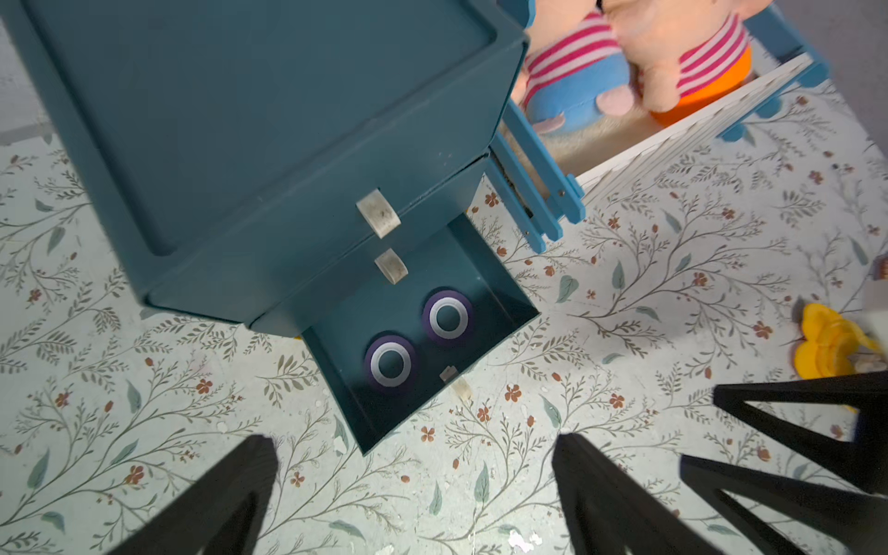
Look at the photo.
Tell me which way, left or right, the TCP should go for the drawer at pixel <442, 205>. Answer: right
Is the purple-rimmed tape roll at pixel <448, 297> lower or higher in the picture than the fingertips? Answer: higher
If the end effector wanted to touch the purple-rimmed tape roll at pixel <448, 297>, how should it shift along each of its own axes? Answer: right: 27 mm, down: 79 mm, forward: 219 mm
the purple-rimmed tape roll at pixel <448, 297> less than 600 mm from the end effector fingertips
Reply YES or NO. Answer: YES
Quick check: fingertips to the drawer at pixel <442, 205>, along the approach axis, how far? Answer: 164 mm
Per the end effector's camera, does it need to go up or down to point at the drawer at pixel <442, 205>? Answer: up
